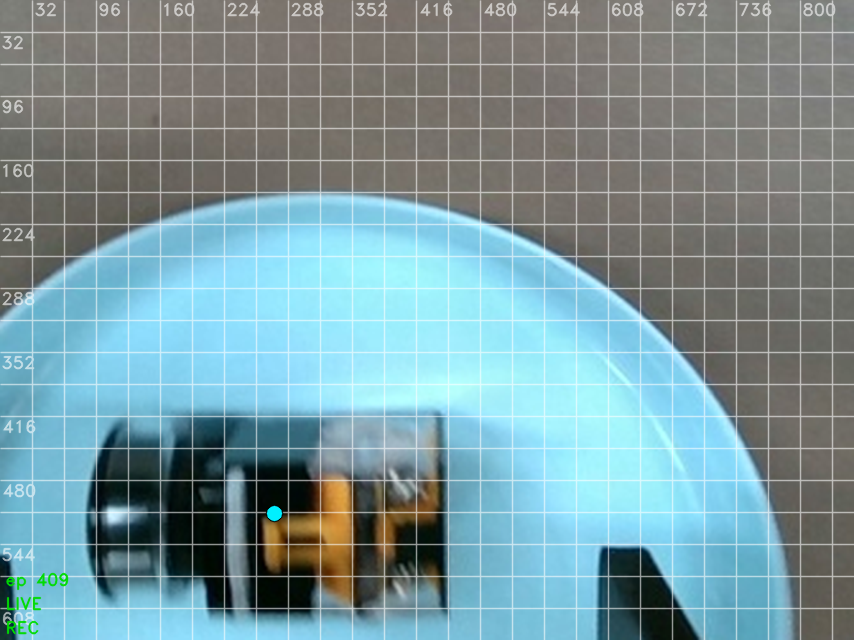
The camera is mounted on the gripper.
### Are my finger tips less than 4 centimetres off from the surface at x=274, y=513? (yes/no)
yes

